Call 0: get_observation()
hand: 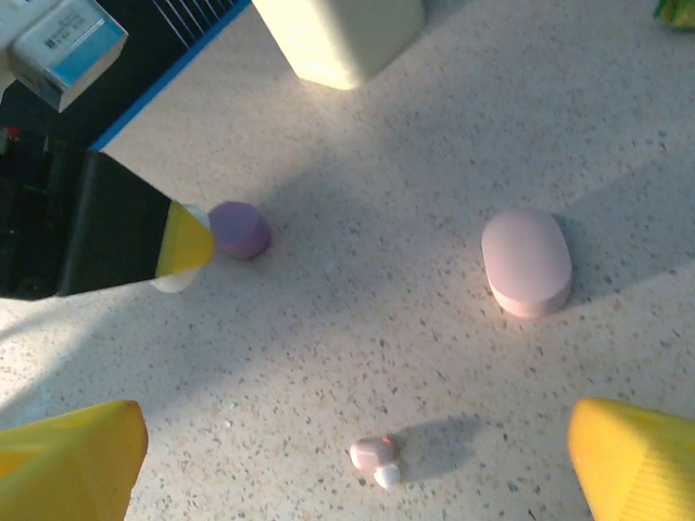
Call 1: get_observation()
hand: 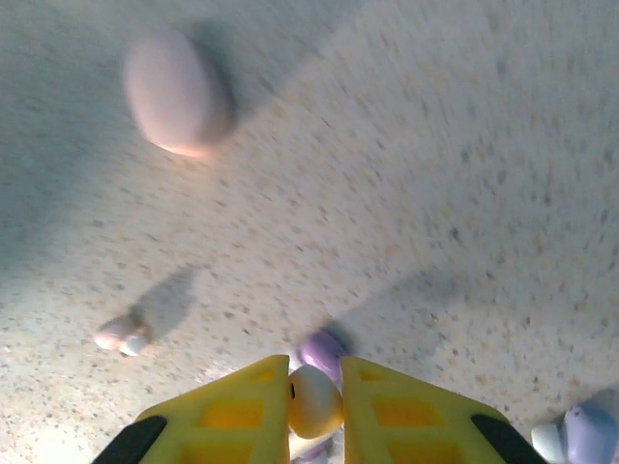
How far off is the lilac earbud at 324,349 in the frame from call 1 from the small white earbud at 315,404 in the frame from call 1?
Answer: Approximately 7.1 cm.
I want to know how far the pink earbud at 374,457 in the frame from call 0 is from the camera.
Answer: Estimated at 20.3 cm.
